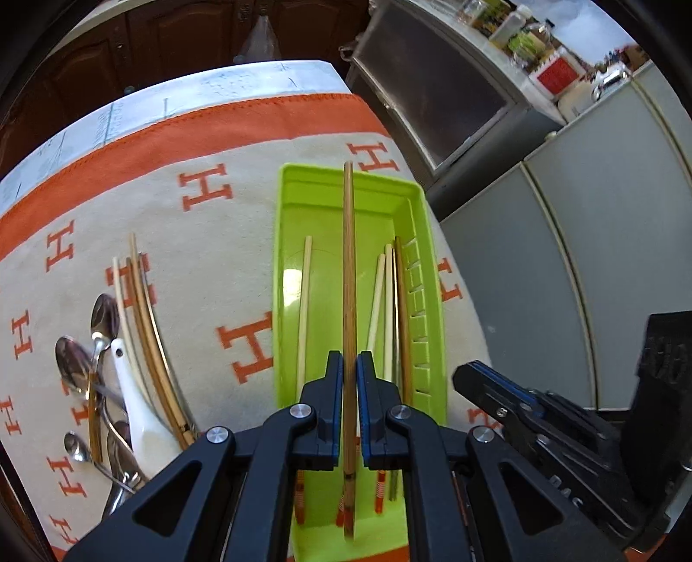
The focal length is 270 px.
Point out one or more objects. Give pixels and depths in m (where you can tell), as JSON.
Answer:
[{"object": "chopstick", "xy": [348, 277]}, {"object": "cloth", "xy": [208, 277], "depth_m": 0.184}, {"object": "tray", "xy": [286, 242]}, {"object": "spoons", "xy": [104, 316]}, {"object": "white spoon", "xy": [139, 415], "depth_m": 0.128}]

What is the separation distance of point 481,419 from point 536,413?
0.468 ft

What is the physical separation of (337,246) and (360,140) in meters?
0.14

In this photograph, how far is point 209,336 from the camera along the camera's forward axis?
0.17 m

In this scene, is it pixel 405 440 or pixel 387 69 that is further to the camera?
pixel 387 69

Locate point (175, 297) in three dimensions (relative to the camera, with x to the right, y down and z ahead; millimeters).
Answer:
(-128, 3, 173)

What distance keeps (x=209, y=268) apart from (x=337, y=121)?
20.9 cm

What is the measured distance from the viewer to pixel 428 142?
56.3cm

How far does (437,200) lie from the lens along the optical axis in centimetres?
65.9

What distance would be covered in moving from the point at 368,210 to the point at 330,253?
2.21 inches

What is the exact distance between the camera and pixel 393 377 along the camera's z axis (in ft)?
0.67

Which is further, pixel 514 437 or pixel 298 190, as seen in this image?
pixel 298 190

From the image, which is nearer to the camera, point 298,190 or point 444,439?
point 444,439

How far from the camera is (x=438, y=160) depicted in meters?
0.56

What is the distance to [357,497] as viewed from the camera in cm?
17.2

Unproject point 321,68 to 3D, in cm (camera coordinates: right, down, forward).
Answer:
(-3.2, -32.9, 28.5)

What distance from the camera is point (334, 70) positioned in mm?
291

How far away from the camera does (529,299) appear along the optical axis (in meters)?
0.47
